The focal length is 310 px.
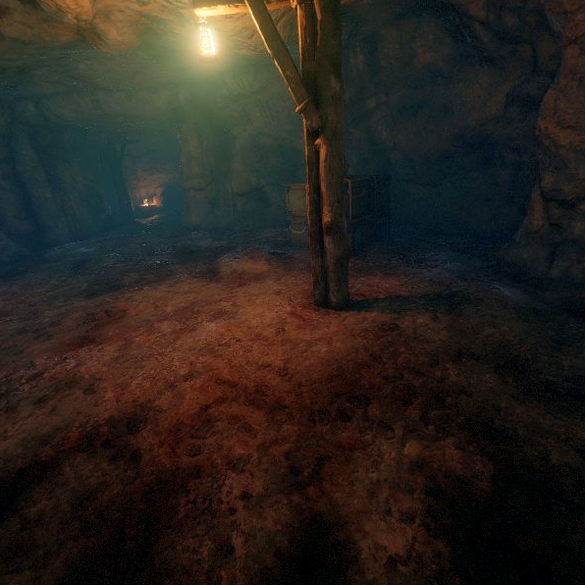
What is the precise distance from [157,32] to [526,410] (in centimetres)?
880

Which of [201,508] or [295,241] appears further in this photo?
[295,241]

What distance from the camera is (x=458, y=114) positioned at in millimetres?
7923

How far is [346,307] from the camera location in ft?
16.3

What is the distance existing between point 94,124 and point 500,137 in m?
14.5

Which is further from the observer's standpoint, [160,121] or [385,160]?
[160,121]

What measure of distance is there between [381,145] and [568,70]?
637cm

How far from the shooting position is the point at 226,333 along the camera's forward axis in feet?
14.5

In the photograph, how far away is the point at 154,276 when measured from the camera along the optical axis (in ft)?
23.7

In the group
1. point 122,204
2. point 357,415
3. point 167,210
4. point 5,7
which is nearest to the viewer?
point 357,415

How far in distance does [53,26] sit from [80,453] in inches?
273

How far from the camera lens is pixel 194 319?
4.96 meters

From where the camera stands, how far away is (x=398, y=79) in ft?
29.2

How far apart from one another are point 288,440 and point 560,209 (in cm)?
557

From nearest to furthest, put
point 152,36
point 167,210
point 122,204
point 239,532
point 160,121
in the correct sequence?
point 239,532
point 152,36
point 160,121
point 122,204
point 167,210

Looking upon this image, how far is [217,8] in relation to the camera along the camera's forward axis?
370 cm

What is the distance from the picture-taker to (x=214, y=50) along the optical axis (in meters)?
4.02

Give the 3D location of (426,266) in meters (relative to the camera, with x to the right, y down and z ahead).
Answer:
(2.68, -0.53, 6.34)

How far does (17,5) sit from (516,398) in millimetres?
8586

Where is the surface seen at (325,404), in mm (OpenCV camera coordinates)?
(314, 1078, 3060)

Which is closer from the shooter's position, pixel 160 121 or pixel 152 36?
pixel 152 36

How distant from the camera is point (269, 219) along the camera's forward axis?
1224cm

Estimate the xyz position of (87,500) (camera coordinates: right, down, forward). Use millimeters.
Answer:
(-1534, 1552, 2359)
